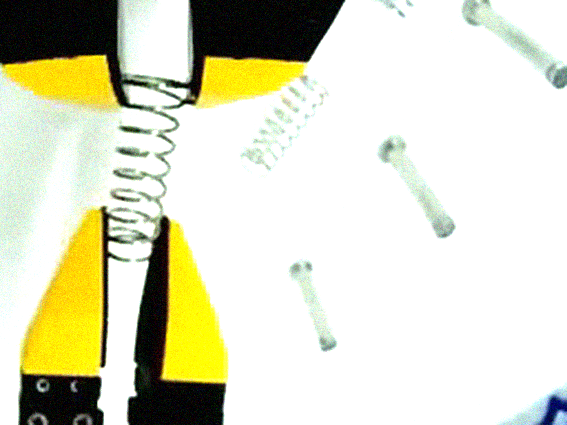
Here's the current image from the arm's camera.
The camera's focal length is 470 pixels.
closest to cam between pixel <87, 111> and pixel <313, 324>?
That would be pixel <87, 111>.

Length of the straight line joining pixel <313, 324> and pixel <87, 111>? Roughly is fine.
It's about 169mm.

